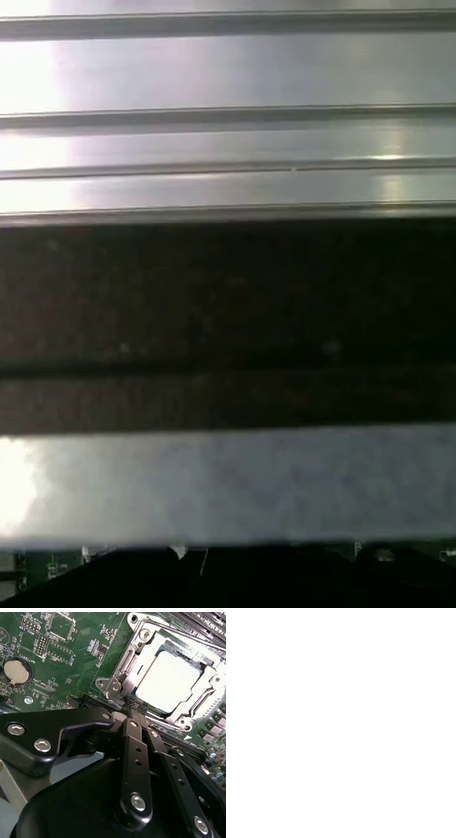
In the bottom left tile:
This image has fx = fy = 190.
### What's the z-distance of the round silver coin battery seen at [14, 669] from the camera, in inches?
6.0 inches.

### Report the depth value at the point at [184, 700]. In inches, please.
6.3 inches.

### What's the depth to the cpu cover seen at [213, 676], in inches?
5.8 inches.

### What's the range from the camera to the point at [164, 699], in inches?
6.2 inches.

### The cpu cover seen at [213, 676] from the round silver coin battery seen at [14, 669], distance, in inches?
6.4 inches.

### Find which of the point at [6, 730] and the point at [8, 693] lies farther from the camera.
The point at [8, 693].

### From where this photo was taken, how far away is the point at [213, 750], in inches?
7.7 inches.

